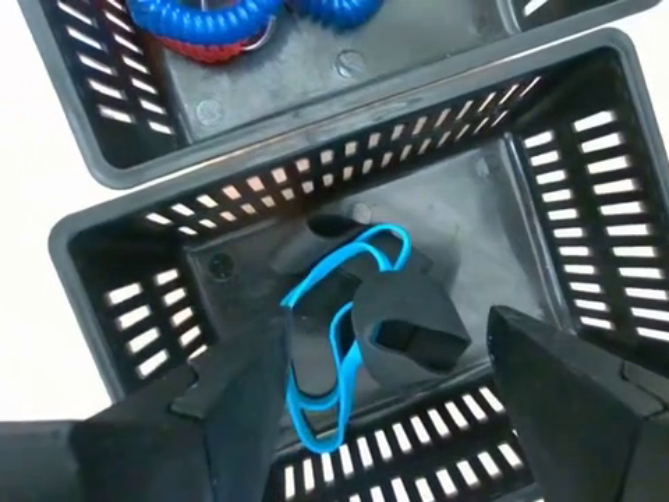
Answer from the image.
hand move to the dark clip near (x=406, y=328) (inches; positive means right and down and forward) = (0.2, 0.8, 1.2)
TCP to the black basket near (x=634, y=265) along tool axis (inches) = 1.3
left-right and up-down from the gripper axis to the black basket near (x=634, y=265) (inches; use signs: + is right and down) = (3.0, -0.1)
